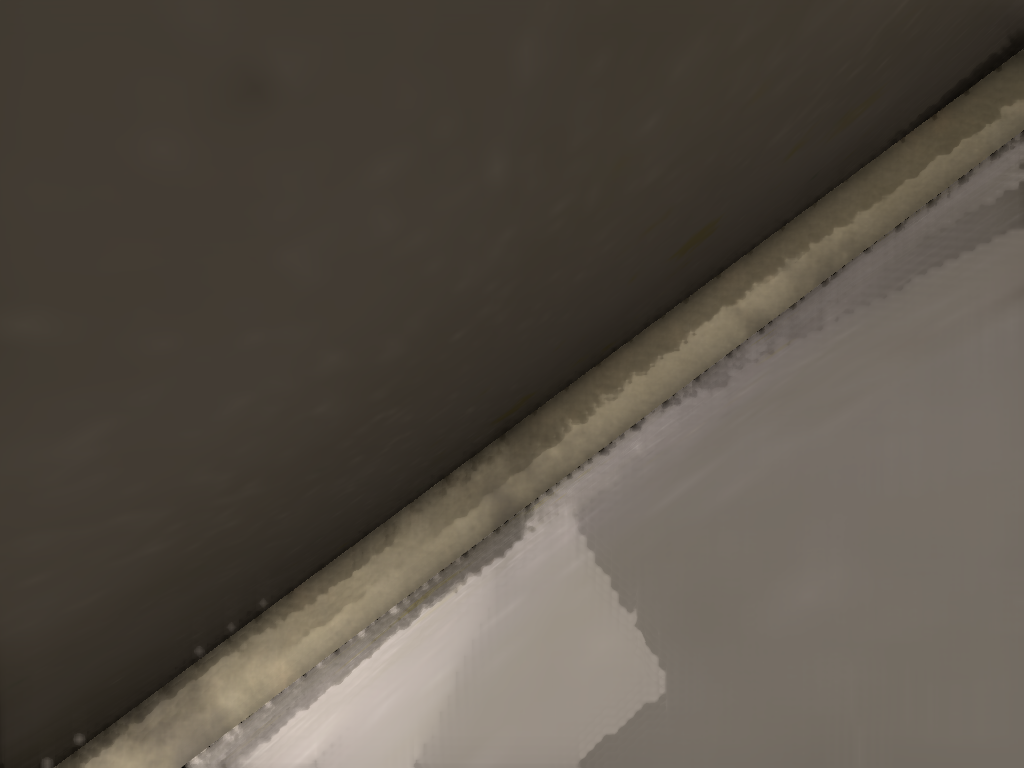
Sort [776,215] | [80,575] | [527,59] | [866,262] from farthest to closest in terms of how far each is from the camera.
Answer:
[776,215] → [866,262] → [80,575] → [527,59]

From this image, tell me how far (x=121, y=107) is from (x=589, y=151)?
130mm

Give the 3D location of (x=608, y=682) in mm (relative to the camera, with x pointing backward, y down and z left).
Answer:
(-45, 31, -10)

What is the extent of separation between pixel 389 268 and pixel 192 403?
0.072 meters

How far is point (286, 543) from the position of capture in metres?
0.356

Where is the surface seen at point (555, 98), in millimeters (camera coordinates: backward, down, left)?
(-121, -79, -12)

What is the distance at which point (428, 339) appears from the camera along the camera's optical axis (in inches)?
7.89

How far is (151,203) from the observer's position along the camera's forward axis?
7.8 cm

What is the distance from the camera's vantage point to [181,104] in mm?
69

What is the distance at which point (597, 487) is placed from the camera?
213 millimetres

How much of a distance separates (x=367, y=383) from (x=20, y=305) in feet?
0.403

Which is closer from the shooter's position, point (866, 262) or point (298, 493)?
point (298, 493)

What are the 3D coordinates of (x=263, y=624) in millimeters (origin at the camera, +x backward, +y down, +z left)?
(-602, 331, 342)

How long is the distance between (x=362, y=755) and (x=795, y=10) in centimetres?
25.8

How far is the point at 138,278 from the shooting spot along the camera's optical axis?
89 millimetres

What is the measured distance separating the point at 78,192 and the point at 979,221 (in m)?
0.247

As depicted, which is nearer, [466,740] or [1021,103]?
[466,740]

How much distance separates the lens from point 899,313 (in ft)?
0.351

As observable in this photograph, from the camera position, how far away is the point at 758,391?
0.476 feet

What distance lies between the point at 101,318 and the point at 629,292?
13.78 inches

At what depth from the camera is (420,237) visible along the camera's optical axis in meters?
0.135

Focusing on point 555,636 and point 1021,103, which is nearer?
point 555,636

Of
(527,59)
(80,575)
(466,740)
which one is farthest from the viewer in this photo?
(80,575)
